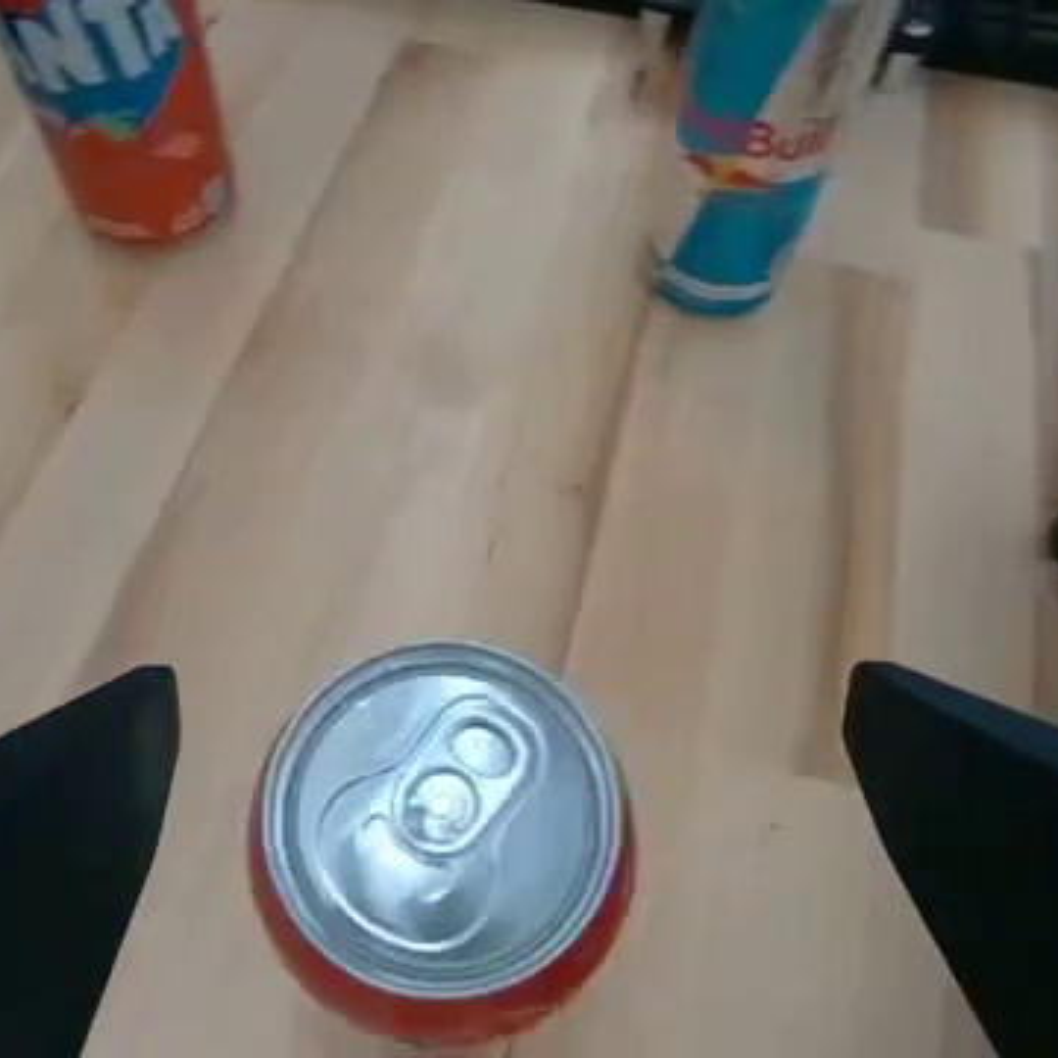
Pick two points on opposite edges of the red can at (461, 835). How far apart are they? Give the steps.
Actual size ≈ 5.8 cm
Endpoints: (273, 948), (606, 749)
Size in the image = √((606 - 273)² + (948 - 749)²) = 388 px
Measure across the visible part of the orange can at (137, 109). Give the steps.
Actual size ≈ 6.0 cm
Endpoints: (41, 129), (214, 94)
Size in the image = √((214 - 41)² + (129 - 94)²) = 177 px
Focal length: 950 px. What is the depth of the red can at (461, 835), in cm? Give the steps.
Depth = focal length · actual size / size in the image = 950 · 5.8 / 388 = 14.2 cm
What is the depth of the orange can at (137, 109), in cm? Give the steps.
Depth = focal length · actual size / size in the image = 950 · 6.0 / 177 = 32.2 cm
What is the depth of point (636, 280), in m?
0.361
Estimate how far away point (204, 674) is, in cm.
28.6
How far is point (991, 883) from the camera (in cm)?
8.3
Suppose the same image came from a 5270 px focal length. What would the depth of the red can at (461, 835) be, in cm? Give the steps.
Depth = focal length · actual size / size in the image = 5270 · 5.8 / 388 = 78.8 cm
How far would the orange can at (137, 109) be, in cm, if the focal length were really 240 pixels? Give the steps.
Depth = focal length · actual size / size in the image = 240 · 6.0 / 177 = 8.1 cm
